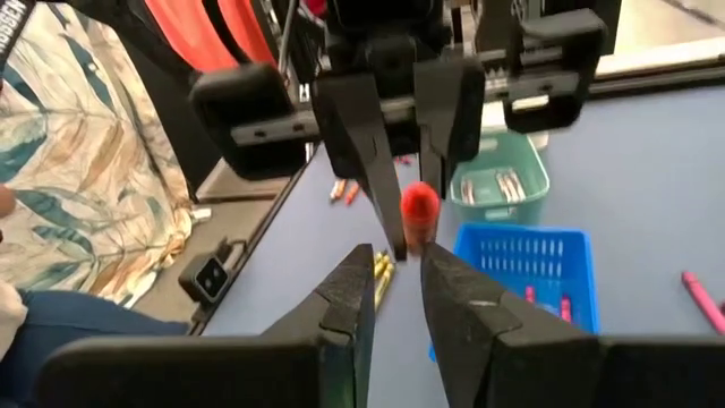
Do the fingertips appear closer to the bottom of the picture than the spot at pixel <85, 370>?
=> No.
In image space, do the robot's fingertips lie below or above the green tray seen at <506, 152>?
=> The robot's fingertips appear below the green tray seen at <506, 152> in the shot.
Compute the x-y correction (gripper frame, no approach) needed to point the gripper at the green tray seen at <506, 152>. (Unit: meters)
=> It's 0.19 meters to the right and 0.06 meters down in the gripper's frame.
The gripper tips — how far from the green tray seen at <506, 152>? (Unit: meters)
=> The gap is 0.44 meters.
